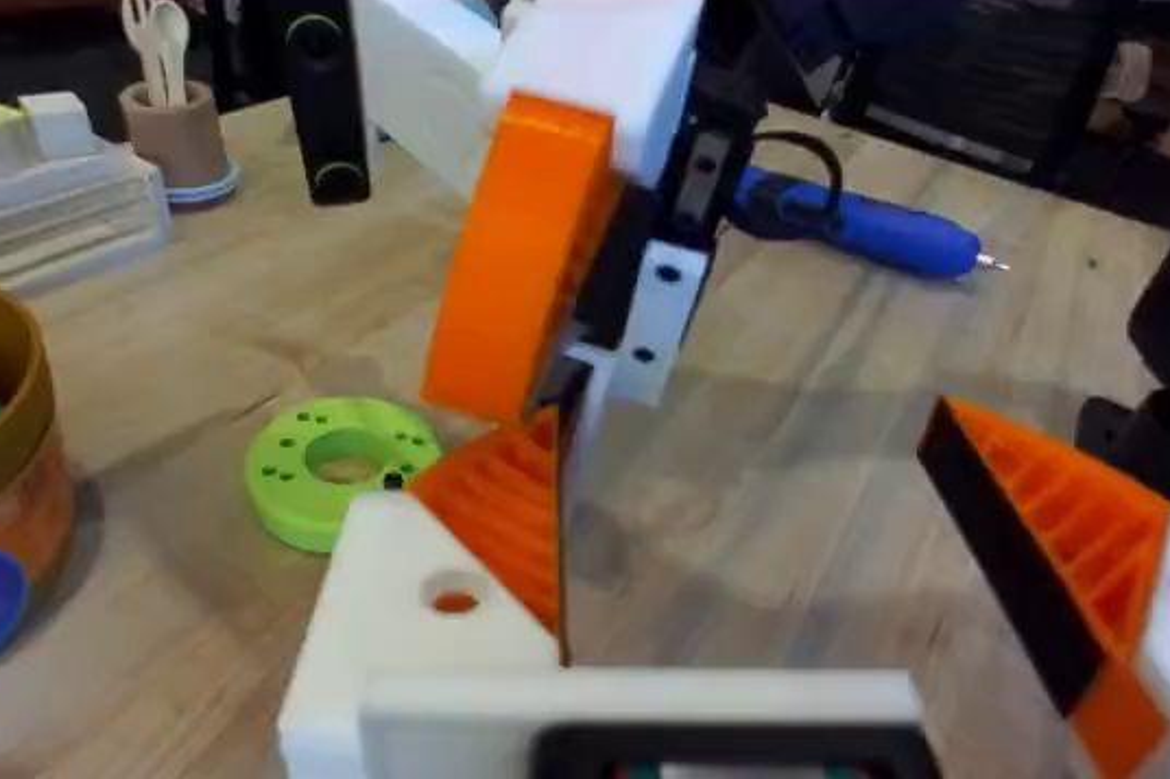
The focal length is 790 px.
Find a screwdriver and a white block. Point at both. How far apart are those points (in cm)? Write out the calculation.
Screwdriver: pixel (911, 241), depth ≈ 60.2 cm
White block: pixel (57, 112), depth ≈ 46.9 cm
Gap across the image ≈ 56.6 cm
Depth gap = 60.2 - 46.9 = 13.3 cm
Straight-line distance = sqrt(gap across the image^2 + depth gap^2) = sqrt(56.6^2 + 13.3^2) = 58.1 cm
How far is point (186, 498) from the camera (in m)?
0.359
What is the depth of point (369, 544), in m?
0.116
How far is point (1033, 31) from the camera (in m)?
1.435
